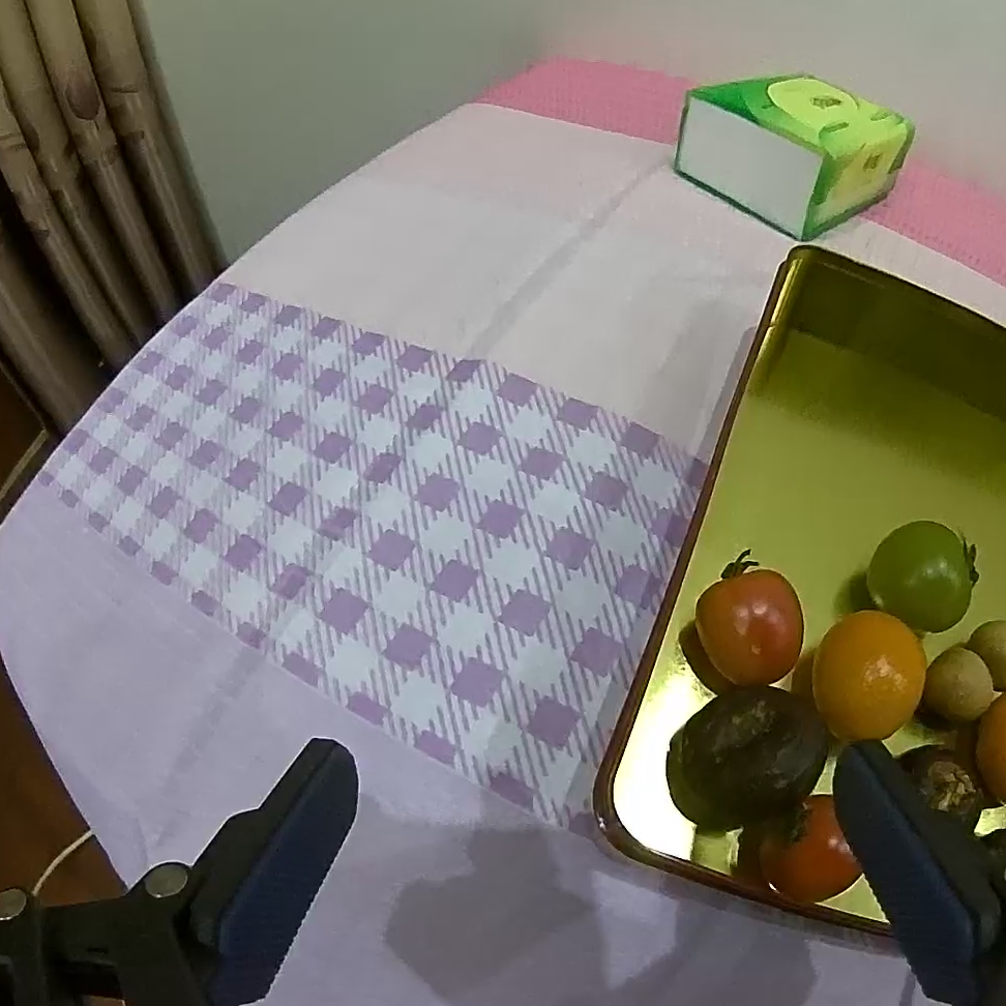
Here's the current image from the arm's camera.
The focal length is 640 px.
[request] Would 'it's to the right of the green tomato at (x=921, y=575)' be a correct hint for locating the red tomato at (x=750, y=623) in this photo?
[reply] No.
[request] To centre the red tomato at (x=750, y=623) in a zoomed-in view, which direction should the view window pan, right or left?
[reply] Right.
